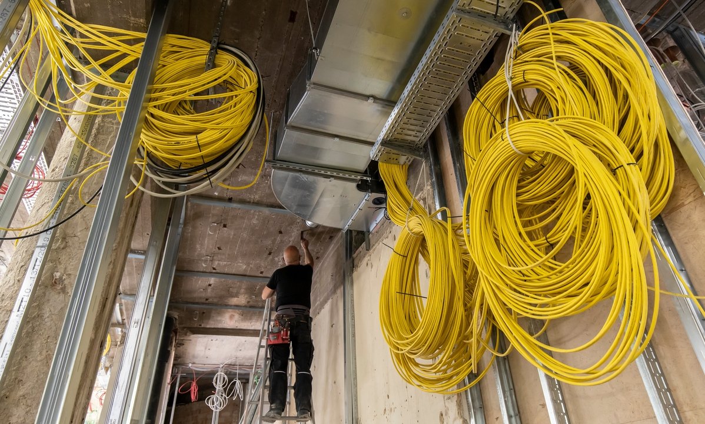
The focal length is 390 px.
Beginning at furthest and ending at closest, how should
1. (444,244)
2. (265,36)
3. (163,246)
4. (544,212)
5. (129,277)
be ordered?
(129,277)
(163,246)
(265,36)
(444,244)
(544,212)

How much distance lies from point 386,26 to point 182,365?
8.10 meters

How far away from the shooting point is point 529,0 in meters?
1.53

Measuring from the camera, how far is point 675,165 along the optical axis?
1.20m

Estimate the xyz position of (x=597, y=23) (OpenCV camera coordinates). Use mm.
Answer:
(801, -616, 1292)

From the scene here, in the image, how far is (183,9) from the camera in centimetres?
249

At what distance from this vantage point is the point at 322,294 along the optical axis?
4.68 meters

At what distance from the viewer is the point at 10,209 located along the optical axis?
1983mm

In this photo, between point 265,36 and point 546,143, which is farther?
point 265,36

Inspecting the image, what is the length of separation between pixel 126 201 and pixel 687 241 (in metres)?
2.53

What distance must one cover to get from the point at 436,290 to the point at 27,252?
1889mm

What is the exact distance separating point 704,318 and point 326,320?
365 centimetres

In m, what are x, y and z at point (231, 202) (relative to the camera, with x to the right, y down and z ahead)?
(-1.23, -0.10, 4.01)

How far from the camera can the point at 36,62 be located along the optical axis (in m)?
2.68

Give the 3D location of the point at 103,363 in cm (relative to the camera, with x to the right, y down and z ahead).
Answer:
(-447, 271, 707)

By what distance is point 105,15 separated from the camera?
2119mm

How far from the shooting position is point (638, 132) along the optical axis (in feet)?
3.91

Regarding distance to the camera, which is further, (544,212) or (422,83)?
(422,83)

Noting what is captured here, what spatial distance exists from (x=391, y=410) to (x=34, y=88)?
9.16ft

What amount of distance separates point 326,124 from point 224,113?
73 cm

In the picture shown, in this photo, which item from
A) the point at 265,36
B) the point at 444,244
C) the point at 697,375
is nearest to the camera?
the point at 697,375

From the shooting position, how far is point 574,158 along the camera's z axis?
3.77ft
